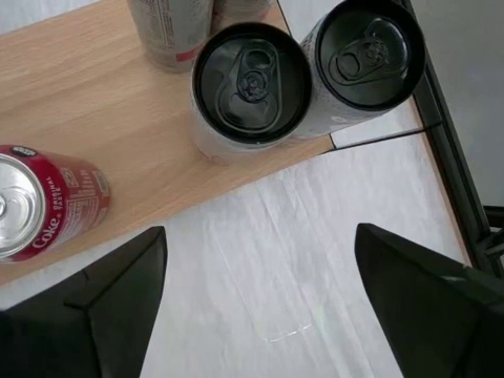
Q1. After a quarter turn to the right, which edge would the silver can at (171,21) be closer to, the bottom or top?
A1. top

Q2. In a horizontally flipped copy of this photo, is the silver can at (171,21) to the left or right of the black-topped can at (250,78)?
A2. right

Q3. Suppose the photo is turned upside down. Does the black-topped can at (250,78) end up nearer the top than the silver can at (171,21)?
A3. yes

